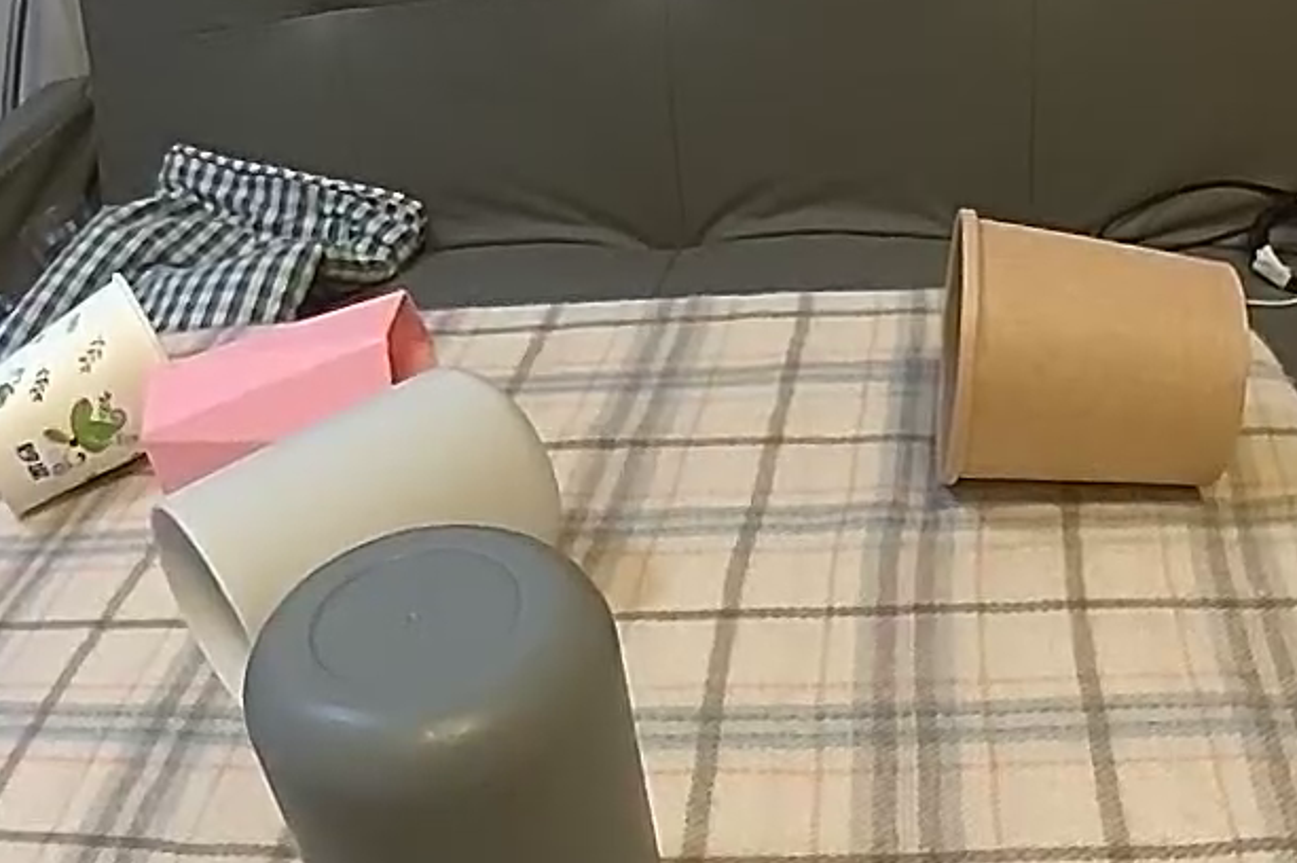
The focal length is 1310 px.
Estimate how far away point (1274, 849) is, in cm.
29.3
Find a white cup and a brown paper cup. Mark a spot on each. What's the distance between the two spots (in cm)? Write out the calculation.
White cup: at (443, 447), depth ≈ 34.4 cm
Brown paper cup: at (1090, 360), depth ≈ 36.3 cm
Difference in the image plane ≈ 18.3 cm
Depth difference = 36.3 − 34.4 = 1.9 cm
Distance = √(difference in the image plane² + depth difference²) = √(18.3² + 1.9²) = 18.4 cm
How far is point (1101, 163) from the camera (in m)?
0.979
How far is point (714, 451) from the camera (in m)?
0.442
